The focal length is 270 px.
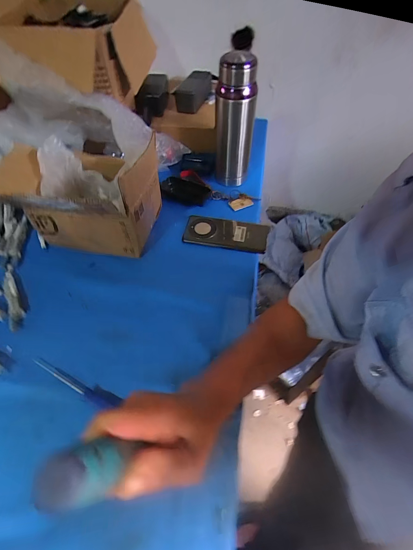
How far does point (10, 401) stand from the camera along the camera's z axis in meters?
0.383

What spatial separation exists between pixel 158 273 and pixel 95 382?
0.206 meters

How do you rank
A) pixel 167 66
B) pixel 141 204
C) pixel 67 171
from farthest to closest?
pixel 167 66 > pixel 67 171 > pixel 141 204

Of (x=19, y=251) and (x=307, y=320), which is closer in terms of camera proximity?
(x=307, y=320)

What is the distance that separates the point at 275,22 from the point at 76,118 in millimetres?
503

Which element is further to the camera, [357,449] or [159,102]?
[159,102]

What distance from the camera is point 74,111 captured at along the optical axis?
56.1 centimetres

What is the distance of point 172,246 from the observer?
21.21 inches

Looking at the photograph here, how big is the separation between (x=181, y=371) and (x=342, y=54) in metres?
0.896

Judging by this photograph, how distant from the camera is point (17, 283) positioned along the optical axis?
0.480 m

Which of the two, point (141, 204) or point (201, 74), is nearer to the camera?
point (141, 204)

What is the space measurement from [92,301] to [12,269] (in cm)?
16.4

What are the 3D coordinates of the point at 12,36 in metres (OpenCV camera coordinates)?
(-0.347, -0.427, 0.491)

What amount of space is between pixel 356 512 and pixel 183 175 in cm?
64.3

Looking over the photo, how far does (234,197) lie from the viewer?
60.0 centimetres

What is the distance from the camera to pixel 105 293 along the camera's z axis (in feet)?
1.581

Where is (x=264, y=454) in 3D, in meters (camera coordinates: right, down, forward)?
(0.182, 0.562, 0.856)

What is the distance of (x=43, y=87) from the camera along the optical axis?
460mm

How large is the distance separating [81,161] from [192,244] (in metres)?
0.267

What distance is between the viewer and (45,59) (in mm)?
521

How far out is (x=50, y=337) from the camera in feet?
1.420

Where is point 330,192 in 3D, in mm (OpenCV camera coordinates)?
(477, -317, 1055)

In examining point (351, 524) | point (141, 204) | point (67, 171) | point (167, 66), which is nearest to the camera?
point (351, 524)
